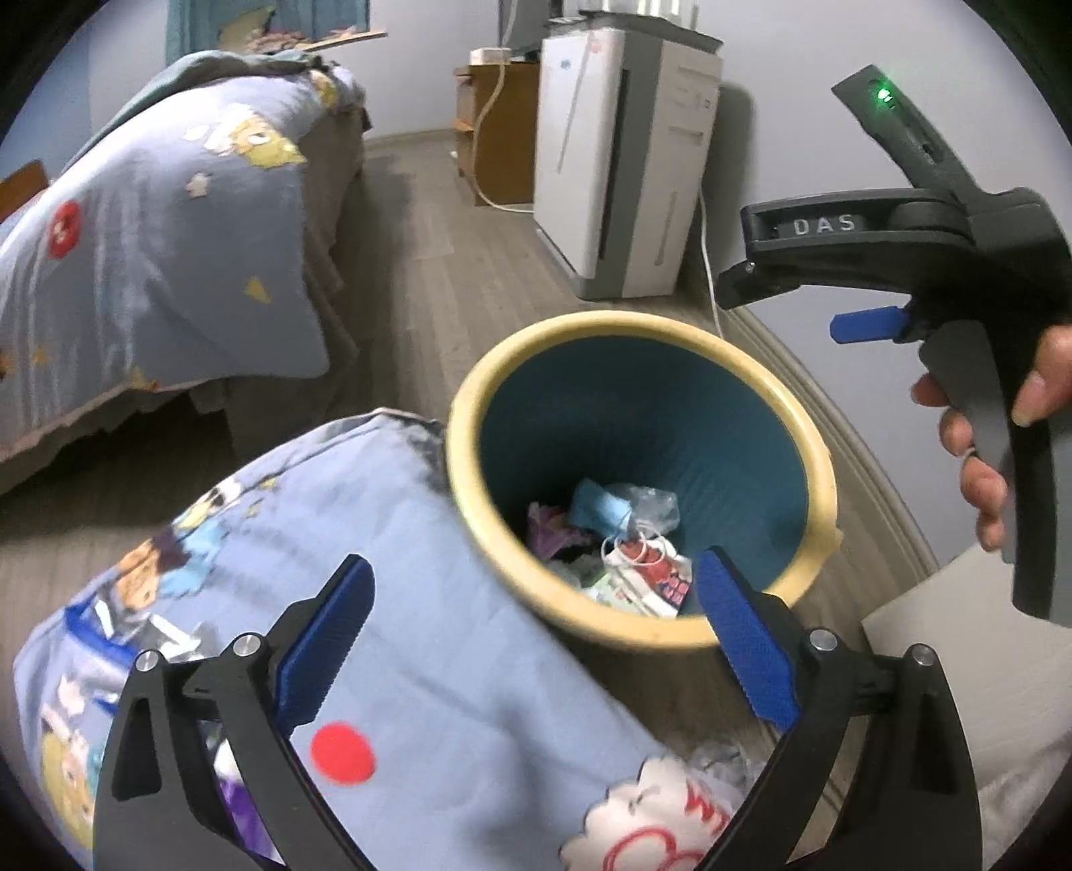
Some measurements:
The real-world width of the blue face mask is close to 1.7 in.
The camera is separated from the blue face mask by 16.0 in.
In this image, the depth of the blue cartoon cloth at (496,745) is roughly 6.2 in.
